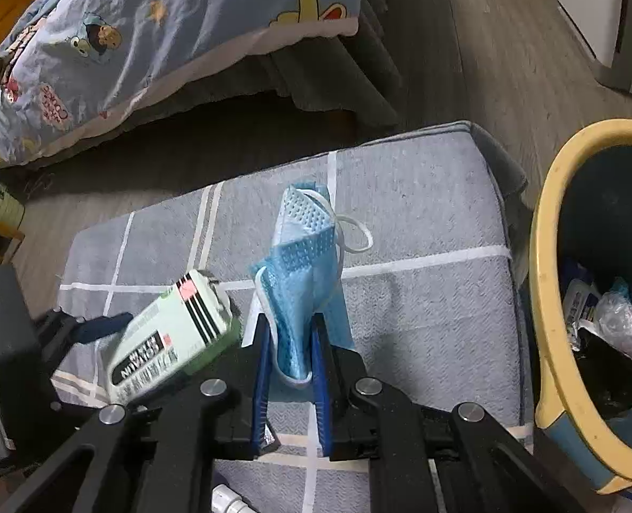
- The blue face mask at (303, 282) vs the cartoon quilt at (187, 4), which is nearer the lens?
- the blue face mask
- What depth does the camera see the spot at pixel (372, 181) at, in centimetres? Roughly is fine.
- 25 centimetres
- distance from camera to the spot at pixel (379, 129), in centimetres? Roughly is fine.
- 56 centimetres
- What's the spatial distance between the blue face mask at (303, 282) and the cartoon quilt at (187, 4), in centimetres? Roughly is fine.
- 40 centimetres
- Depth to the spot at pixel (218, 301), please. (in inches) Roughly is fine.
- 10 inches
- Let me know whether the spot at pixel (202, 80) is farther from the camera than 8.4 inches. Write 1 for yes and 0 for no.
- 1
